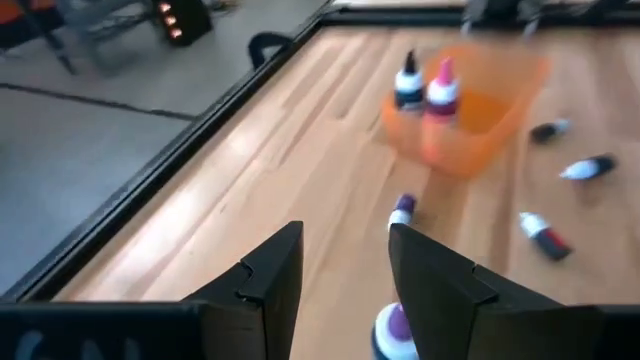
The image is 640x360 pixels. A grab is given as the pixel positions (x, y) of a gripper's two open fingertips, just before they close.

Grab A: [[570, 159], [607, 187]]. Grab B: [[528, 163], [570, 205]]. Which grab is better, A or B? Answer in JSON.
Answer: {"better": "A", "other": "misses"}

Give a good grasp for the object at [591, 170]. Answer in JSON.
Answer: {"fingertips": [[574, 161], [603, 184]]}

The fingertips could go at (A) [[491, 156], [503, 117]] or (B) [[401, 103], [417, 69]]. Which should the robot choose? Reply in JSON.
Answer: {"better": "B", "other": "finger_hits_object"}

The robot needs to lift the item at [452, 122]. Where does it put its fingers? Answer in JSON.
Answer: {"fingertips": [[388, 94], [471, 92]]}

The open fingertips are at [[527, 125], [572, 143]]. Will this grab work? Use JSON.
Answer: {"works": true}

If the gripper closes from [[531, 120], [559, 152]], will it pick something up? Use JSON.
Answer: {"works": true}

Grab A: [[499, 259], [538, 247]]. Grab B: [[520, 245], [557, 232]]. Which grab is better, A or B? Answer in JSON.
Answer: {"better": "B", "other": "finger_hits_object"}

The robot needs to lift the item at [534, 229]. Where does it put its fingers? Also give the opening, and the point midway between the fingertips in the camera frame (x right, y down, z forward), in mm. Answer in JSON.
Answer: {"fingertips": [[509, 207], [574, 277]], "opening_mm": 79, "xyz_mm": [195, 51, 289]}

